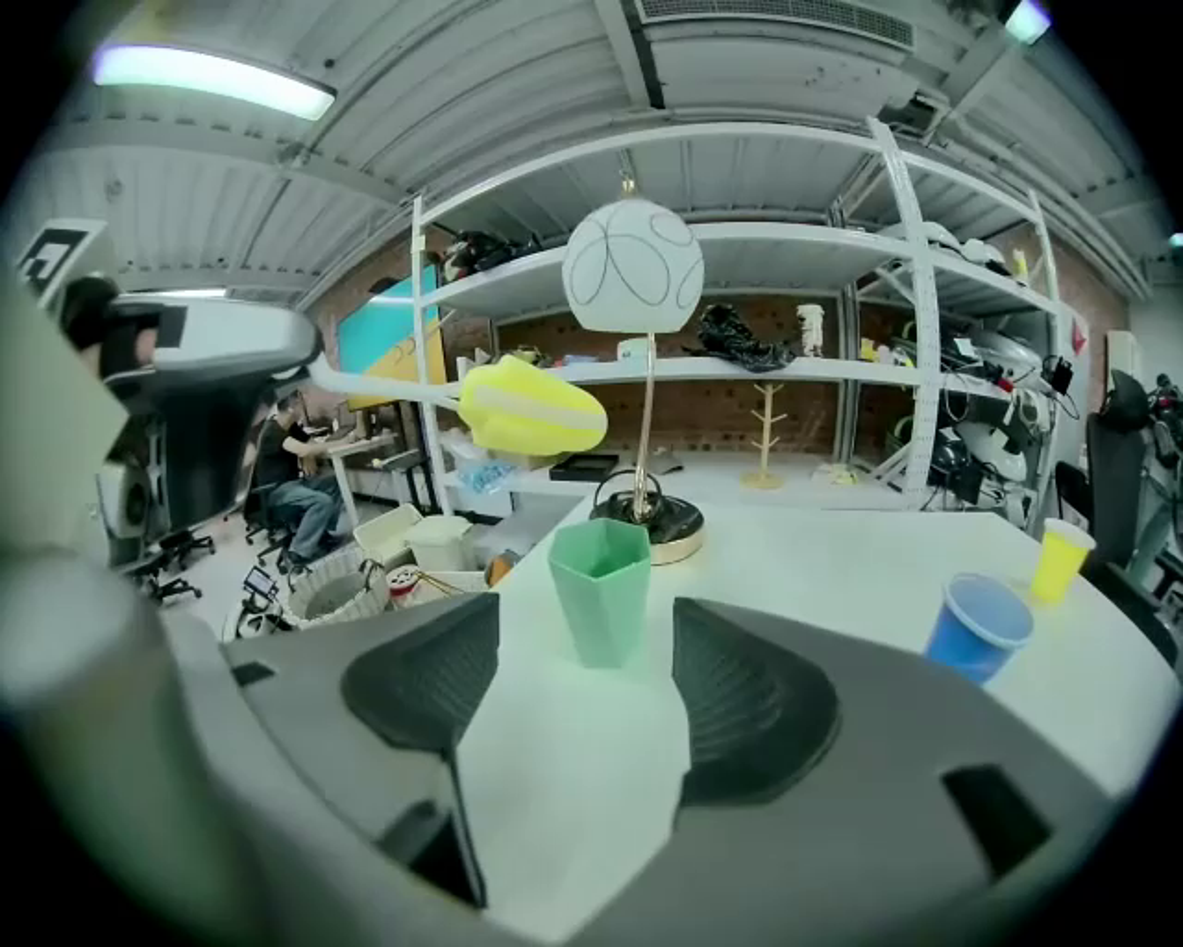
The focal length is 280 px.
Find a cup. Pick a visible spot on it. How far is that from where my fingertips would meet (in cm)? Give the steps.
Where the fingertips would meet: pixel (570, 597), depth ≈ 10.7 cm
Cup: pixel (597, 557), depth ≈ 20.4 cm
Forward = object depth - fingertip depth = 20.4 - 10.7 = 9.7 cm
Right of the fingertips ≈ 1.5 cm
Down from the fingertips ≈ 1.6 cm
Distance = √(forward² + right² + down²) = √(9.7² + 1.5² + 1.6²) = 9.9 cm
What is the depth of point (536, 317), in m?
1.55
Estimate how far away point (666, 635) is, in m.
0.20
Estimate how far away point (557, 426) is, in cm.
15.8
